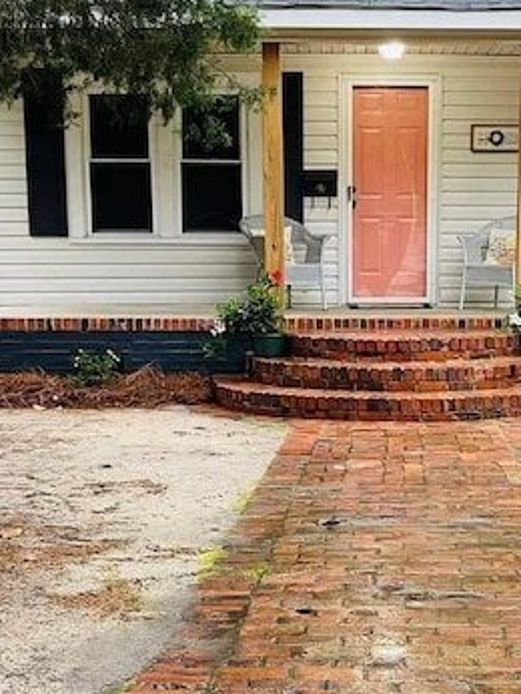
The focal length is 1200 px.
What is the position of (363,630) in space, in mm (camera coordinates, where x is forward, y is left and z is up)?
(3783, -332, -914)

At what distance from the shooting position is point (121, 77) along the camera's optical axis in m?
5.97

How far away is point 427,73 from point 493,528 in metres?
6.83

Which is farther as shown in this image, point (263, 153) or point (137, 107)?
point (263, 153)

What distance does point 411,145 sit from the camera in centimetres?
1118

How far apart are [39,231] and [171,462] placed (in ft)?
16.0

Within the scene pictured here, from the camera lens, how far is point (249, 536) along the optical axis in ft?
16.6

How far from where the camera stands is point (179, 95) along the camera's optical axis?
6.03m

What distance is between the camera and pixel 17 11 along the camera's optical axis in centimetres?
570

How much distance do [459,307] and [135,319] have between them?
3.00 meters

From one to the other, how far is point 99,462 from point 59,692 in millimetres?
3613

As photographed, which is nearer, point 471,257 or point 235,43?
point 235,43

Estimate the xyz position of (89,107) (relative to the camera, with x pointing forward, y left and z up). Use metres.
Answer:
(11.15, 1.51, 2.13)

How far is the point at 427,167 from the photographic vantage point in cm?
1118

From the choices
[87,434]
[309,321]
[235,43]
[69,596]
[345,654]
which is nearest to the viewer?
[345,654]

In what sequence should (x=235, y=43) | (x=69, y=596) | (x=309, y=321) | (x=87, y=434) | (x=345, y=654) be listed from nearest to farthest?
(x=345, y=654), (x=69, y=596), (x=235, y=43), (x=87, y=434), (x=309, y=321)

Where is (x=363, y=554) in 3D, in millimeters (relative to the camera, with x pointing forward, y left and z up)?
(4700, -411, -827)

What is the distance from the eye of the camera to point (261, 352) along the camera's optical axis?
9.36 metres

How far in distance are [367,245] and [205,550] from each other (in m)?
6.63

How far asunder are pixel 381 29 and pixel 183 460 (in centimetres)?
405

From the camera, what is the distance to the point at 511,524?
17.0 feet

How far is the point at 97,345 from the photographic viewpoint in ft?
32.4

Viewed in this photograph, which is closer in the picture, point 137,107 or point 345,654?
point 345,654
